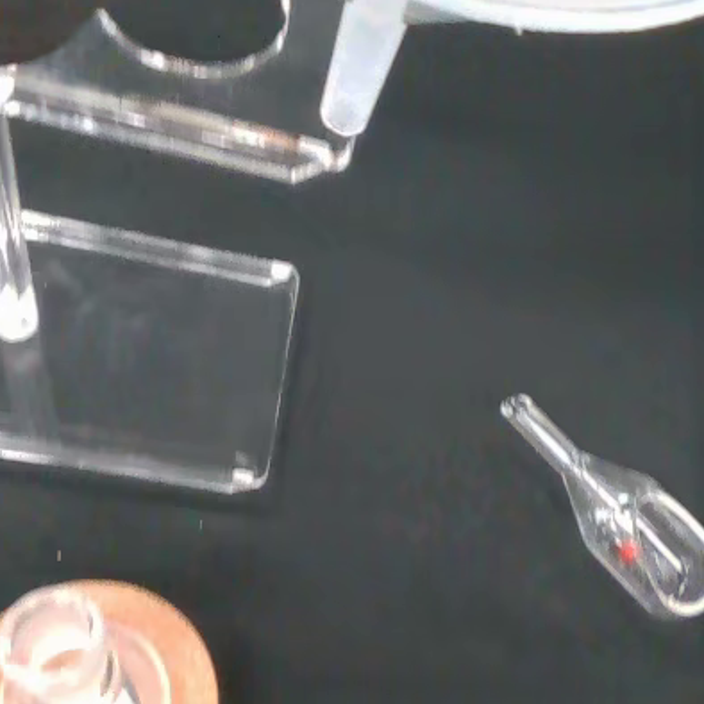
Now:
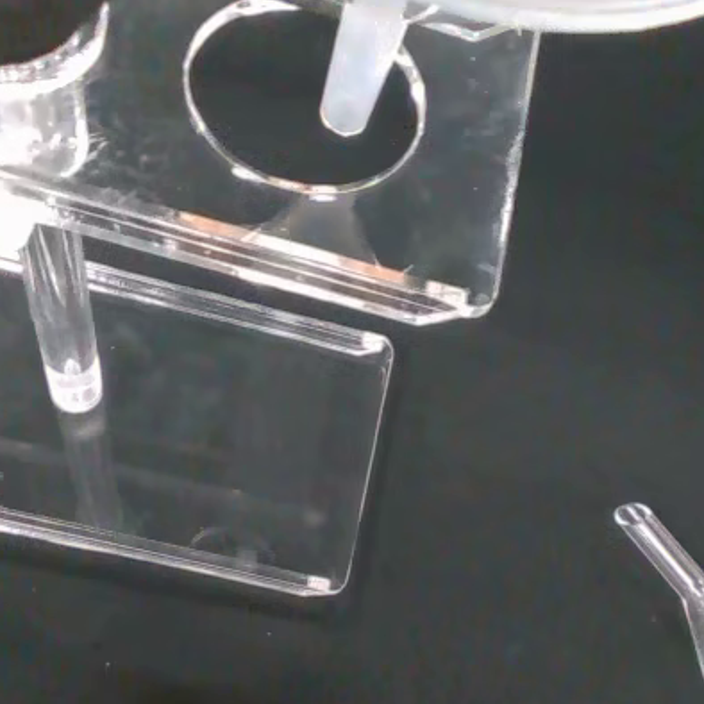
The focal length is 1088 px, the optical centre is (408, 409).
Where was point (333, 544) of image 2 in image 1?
[253, 445]
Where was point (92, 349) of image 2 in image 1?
[26, 275]
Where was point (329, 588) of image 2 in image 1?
[252, 484]
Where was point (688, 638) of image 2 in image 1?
[570, 510]
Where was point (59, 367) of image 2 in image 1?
out of view
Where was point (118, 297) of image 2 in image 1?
[49, 243]
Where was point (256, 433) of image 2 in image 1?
[179, 354]
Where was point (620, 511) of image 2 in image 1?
[505, 404]
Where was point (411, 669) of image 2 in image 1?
[329, 546]
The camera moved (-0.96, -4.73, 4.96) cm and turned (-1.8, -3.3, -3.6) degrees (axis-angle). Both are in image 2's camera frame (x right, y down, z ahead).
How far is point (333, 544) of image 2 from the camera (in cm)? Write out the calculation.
Same point in image 1: (253, 445)
Lens distortion: small
Without the rotation = (253, 445) rotated by (1.8, 3.3, 3.6) degrees = (316, 403)
Disparity in y = 403 - 544 = -141 px
Pixels from centre = 403 - 409 = -6 px
Depth = (focal length * move down - pixels from centre * move ahead) / disparity = (1088 * (-4.73) - (-6) * 4.96) / (-141) = (-5146.24 - (-29.76)) / (-141) = -5116.48 / (-141) = 36.3 cm
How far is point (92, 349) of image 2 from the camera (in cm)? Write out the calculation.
Same point in image 1: (26, 275)
Lens distortion: small
Without the rotation = (26, 275) rotated by (1.8, 3.3, 3.6) degrees = (103, 221)
Disparity in y = 221 - 349 = -128 px
Pixels from centre = 221 - 409 = -188 px
Depth = (focal length * move down - pixels from centre * move ahead) / disparity = (1088 * (-4.73) - (-188) * 4.96) / (-128) = (-5146.24 - (-932.48)) / (-128) = -4213.76 / (-128) = 32.9 cm
